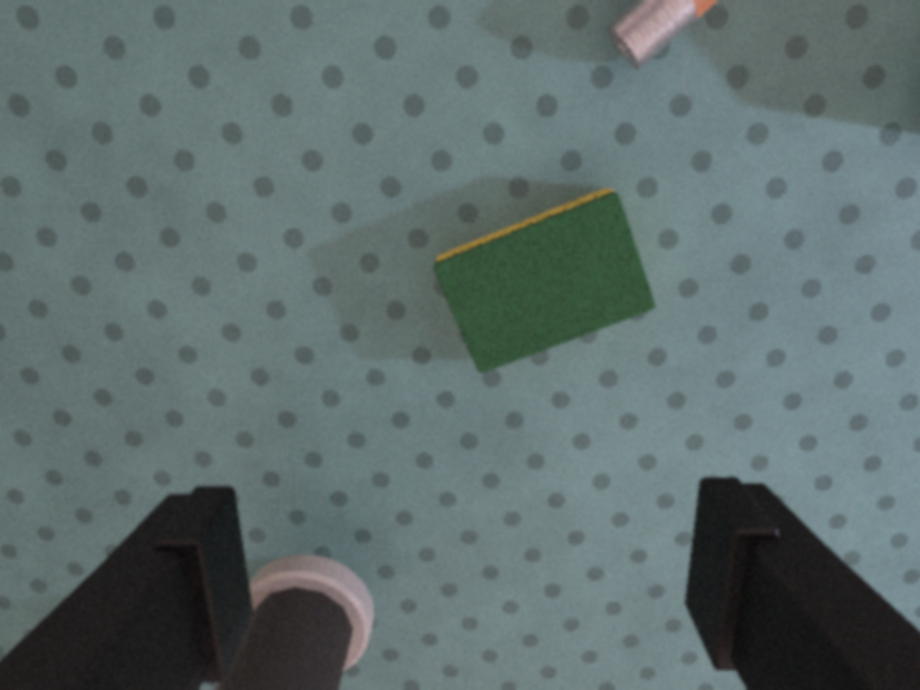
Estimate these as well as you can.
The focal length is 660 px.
wrist-cam gripper alignment to the battery at column 652, row 27 (centimeters; positive means right and down): (9.0, -10.3)
gripper aim correction toward the surface at column 828, row 66 (centimeters; positive means right and down): (19.0, -8.8)
distance from fingertips to the sponge at column 545, row 280 (centimeters): 26.2
gripper-frame vertical shift to the surface at column 598, row 593 (centimeters; use signs: + is down): 24.5
lateral correction for the surface at column 723, row 52: right
the surface at column 598, row 593 lateral displacement from the gripper axis (centimeters; count right as positive): 9.0
